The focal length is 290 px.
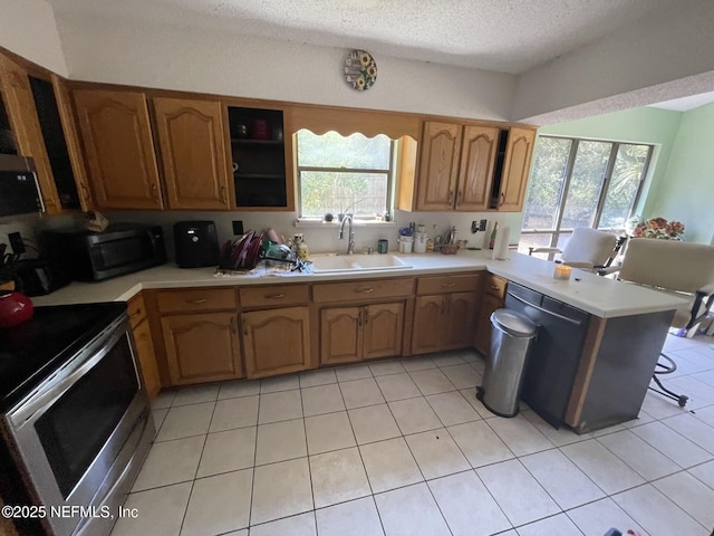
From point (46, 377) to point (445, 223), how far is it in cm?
289

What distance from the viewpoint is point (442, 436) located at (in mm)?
1854

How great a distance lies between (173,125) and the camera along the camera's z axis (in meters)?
1.94

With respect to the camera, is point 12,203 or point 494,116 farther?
point 494,116

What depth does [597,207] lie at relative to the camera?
395 cm

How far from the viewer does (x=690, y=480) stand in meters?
1.60

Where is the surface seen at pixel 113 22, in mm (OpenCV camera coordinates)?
(-1546, -1553, 1838)

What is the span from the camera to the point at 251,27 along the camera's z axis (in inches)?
75.5

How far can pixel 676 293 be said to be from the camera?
252 cm

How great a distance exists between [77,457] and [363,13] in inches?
102

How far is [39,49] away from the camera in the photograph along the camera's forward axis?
162 cm

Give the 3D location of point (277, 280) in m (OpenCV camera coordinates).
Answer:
(-0.56, 0.09, 2.04)

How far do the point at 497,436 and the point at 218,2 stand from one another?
3.11 meters

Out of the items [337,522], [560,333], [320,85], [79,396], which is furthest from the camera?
[320,85]

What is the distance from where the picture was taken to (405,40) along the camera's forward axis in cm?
204

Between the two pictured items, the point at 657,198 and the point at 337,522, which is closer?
the point at 337,522

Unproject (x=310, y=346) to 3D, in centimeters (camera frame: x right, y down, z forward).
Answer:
(-36, 62, 228)

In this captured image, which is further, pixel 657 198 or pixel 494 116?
pixel 657 198

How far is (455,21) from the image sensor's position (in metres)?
1.78

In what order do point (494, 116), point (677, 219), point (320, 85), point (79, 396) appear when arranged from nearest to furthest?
point (79, 396), point (320, 85), point (494, 116), point (677, 219)

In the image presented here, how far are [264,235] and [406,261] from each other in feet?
4.02

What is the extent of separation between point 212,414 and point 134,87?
223 cm

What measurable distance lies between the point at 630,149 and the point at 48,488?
5.96 m
